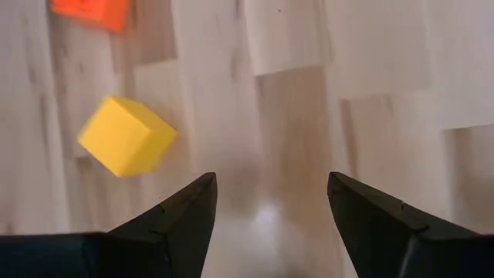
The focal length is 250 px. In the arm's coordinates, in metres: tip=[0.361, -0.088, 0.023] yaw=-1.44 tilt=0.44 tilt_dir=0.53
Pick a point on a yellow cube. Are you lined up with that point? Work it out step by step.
Yellow cube: at (127, 137)
Going straight down, the gripper lands at: (280, 175)
Offset right in the picture: about -0.073 m
Offset up in the picture: about 0.020 m
Picture right, in the arm's axes = (cos(yaw), sin(yaw)) = (cos(-1.44), sin(-1.44)) = (0.130, -0.991)
Picture up, in the arm's axes = (-sin(yaw), cos(yaw)) = (0.991, 0.130)
Move = offset right * picture right + offset up * picture up = -0.073 * (0.130, -0.991) + 0.020 * (0.991, 0.130) = (0.010, 0.075) m
Goal = tip + move = (0.361, -0.088) + (0.010, 0.075) = (0.371, -0.013) m
Length of the move = sqrt(0.010^2 + 0.075^2) = 0.076 m
Lined up (within 0.02 m)? 0.076 >= 0.02, so no
